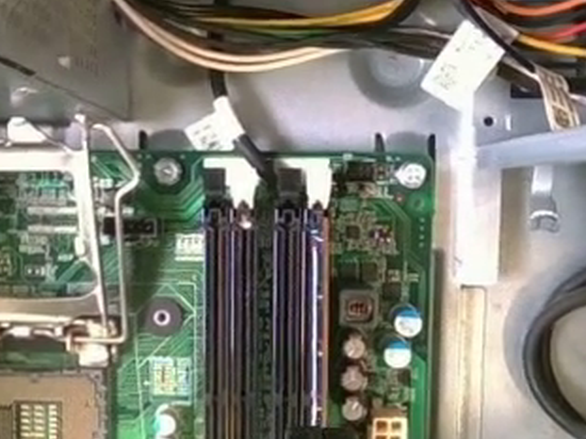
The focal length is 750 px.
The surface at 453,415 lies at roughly 9 in from the camera.
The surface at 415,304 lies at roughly 9 in from the camera.
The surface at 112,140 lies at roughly 8 in from the camera.
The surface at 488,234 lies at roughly 9 in from the camera.
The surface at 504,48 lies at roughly 7 in from the camera.
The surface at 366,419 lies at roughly 9 in from the camera.
